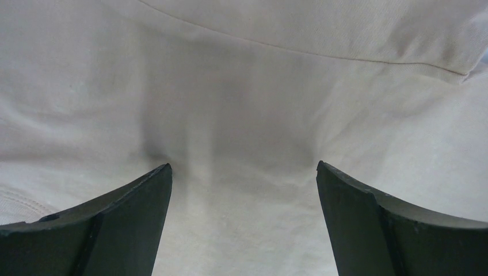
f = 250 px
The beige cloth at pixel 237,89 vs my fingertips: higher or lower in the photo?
higher
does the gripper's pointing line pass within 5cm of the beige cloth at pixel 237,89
yes
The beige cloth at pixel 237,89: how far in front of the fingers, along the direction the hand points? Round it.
3cm
